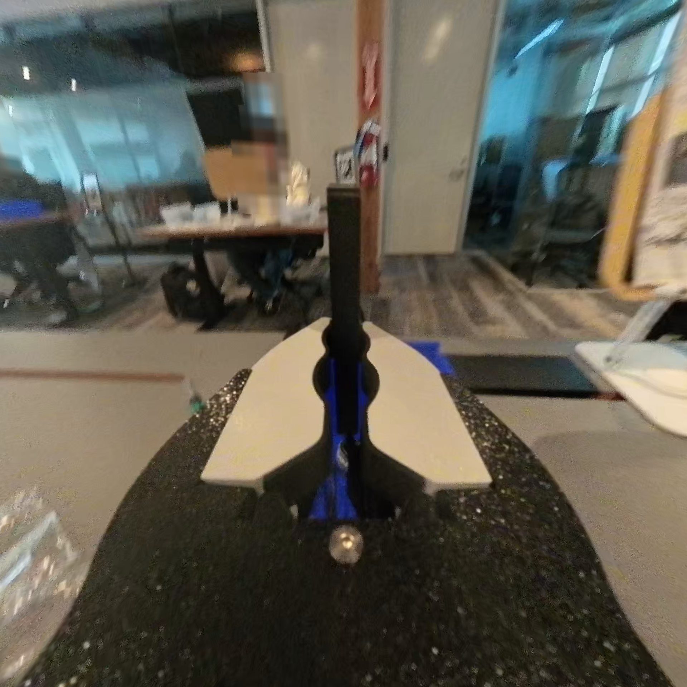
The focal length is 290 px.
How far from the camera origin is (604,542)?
0.271m

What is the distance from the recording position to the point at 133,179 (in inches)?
143.98

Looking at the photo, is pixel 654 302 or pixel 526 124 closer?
pixel 654 302

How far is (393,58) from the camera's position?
110.76 inches

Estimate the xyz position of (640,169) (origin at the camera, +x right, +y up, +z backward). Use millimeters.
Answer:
(342, 200, -332)

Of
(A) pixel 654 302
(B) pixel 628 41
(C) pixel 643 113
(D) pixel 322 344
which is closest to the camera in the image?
(D) pixel 322 344

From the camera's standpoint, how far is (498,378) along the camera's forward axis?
0.480 metres

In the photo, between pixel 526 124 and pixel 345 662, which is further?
pixel 526 124

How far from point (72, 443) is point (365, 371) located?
0.496m

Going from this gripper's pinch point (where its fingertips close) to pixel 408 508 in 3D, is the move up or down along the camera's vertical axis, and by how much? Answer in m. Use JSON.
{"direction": "down", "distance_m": 0.042}

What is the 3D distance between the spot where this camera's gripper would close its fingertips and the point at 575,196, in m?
3.849

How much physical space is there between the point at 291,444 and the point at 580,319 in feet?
8.686

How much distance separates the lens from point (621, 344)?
1.471 ft

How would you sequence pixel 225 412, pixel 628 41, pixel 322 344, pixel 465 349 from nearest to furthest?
pixel 225 412
pixel 322 344
pixel 465 349
pixel 628 41

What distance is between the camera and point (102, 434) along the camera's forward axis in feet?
1.342

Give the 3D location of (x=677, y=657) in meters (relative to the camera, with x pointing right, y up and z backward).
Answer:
(0.241, -0.226, -0.208)

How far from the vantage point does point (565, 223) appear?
2807mm

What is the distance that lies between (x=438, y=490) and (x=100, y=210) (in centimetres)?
389.0

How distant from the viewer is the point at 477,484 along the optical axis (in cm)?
6.3

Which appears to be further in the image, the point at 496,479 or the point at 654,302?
the point at 654,302

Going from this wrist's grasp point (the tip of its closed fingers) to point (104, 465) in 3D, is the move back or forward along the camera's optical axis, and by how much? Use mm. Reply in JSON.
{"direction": "forward", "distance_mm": 219}

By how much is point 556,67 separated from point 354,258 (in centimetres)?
455.4

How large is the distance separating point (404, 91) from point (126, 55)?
2964mm

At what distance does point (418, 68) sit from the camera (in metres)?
2.833

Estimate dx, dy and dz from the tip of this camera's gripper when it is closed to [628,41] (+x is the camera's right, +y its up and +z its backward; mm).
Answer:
(2734, 2883, -2618)

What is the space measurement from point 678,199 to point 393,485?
1.648 ft

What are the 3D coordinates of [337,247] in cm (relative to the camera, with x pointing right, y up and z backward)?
(-0.2, 3.2, -9.5)
